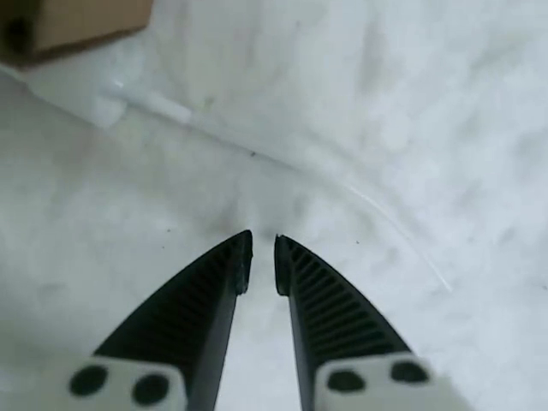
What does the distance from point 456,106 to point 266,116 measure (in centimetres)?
6.1

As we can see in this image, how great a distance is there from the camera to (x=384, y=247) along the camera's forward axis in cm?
14.4

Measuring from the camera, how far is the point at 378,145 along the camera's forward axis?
0.131 metres

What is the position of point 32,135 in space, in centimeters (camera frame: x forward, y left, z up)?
(12.9, 8.3, 2.3)

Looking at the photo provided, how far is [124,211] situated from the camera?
14.1cm

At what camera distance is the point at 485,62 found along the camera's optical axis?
0.388 feet

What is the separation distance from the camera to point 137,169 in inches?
5.29

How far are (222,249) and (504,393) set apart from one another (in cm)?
14.2

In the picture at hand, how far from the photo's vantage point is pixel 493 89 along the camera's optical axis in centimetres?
12.1

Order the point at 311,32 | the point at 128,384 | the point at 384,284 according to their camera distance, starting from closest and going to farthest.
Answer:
the point at 128,384 → the point at 311,32 → the point at 384,284

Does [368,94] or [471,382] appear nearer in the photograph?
[368,94]

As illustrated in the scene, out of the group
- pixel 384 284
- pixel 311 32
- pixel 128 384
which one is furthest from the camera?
pixel 384 284

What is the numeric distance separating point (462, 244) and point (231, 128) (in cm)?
9.3

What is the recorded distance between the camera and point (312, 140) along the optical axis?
0.129 m

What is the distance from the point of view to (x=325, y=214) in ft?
0.457

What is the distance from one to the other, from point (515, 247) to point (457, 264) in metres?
0.021

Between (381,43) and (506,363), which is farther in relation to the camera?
(506,363)

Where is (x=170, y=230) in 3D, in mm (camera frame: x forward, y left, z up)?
(144, 41, -9)

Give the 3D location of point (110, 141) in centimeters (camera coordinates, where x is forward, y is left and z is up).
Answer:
(13.0, 5.7, 2.1)

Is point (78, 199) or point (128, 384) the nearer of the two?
point (128, 384)

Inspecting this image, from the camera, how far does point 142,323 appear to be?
9.4 cm

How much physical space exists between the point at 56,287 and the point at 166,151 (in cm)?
7.7

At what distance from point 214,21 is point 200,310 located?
8.3 centimetres
